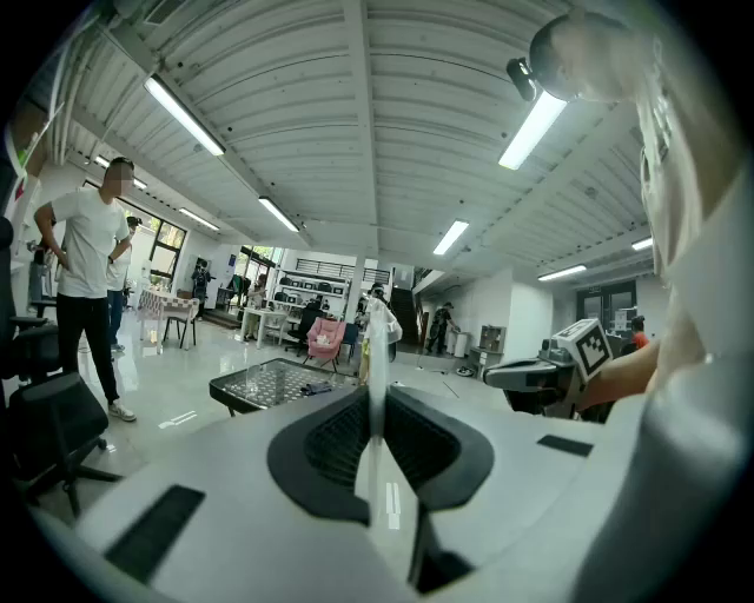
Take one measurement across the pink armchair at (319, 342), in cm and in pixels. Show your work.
Physical size ~ 60.0 cm
Edges: (307, 340), (340, 347)
Size in the image = sqrt((340 - 307)**2 + (347 - 340)**2) = 34 px
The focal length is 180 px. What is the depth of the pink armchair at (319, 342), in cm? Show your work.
Depth = focal length * physical size / size in the image = 180 * 60.0 / 34 = 317.6 cm
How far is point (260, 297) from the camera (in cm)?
370.5
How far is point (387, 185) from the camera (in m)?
2.275
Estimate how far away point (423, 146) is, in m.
1.533
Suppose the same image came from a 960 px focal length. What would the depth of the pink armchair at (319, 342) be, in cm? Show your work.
Depth = focal length * physical size / size in the image = 960 * 60.0 / 34 = 1694.1 cm
